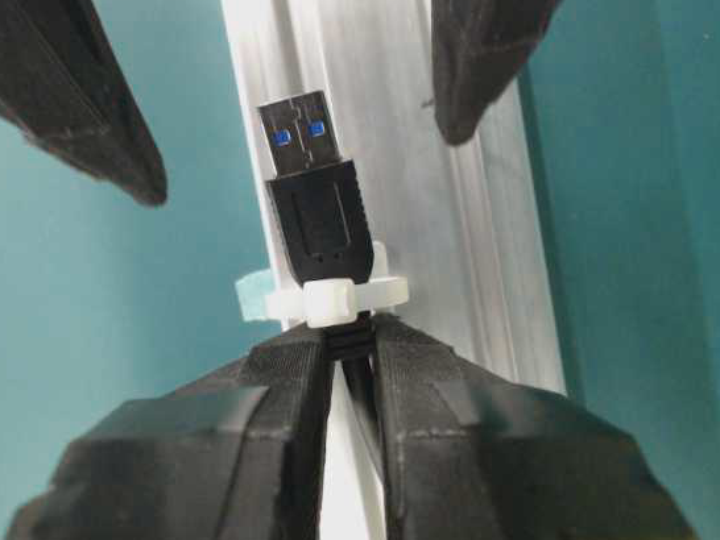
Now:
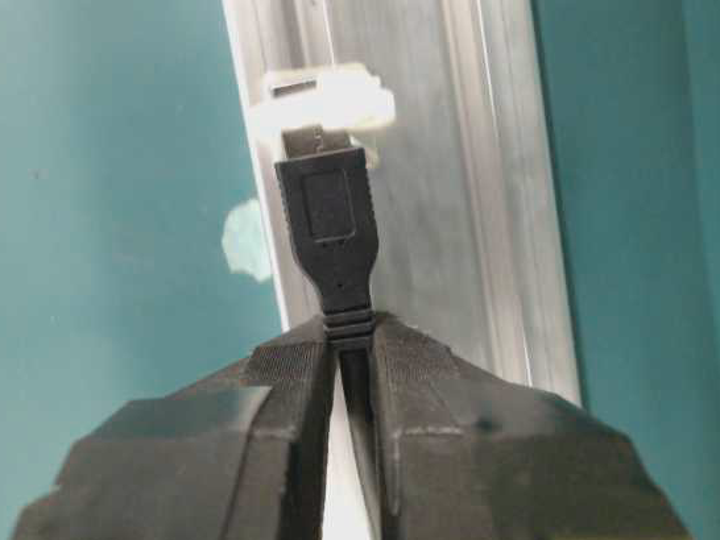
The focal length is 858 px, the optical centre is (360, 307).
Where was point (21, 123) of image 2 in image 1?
out of view
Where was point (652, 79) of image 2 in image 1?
out of view
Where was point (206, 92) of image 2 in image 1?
out of view
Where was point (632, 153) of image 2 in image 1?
out of view
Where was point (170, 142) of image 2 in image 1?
out of view
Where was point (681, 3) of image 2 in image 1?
out of view
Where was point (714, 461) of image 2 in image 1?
[664, 143]
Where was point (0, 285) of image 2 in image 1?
out of view
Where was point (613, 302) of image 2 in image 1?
out of view
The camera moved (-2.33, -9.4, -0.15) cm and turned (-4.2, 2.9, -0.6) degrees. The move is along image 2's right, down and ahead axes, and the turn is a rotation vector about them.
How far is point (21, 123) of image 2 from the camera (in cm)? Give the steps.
Same point in image 1: out of view, so can't triangulate
Depth ≈ 18.9 cm
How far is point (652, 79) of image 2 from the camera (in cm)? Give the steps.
Same point in image 1: out of view, so can't triangulate
Depth ≈ 19.7 cm
